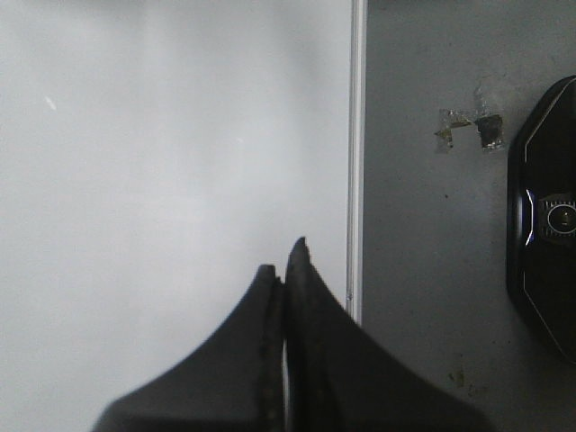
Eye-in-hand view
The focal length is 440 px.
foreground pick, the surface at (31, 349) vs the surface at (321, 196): The surface at (31, 349).
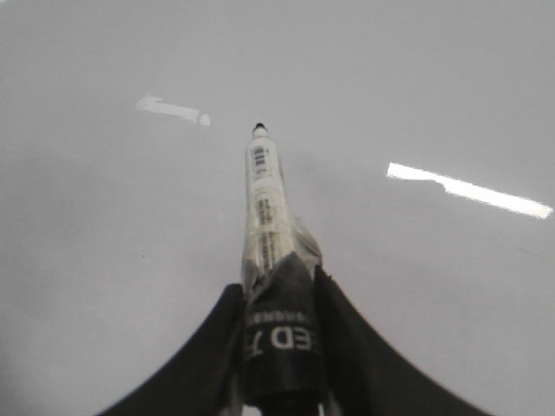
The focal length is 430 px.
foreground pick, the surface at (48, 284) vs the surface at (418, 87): The surface at (418, 87).
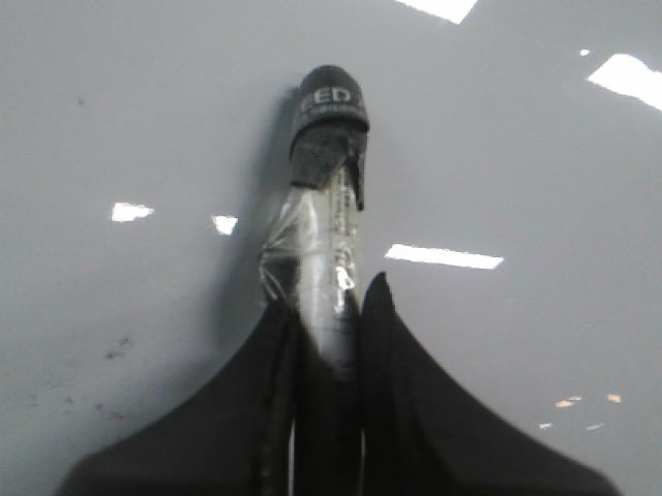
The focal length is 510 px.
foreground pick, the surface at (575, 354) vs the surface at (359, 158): The surface at (359, 158).
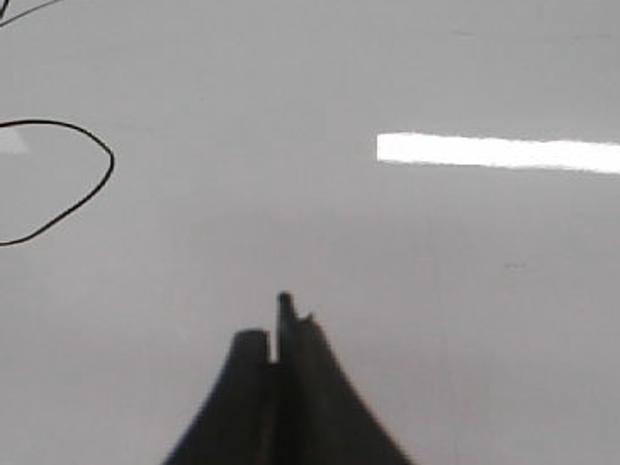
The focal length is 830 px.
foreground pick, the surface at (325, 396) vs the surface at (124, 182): The surface at (325, 396).
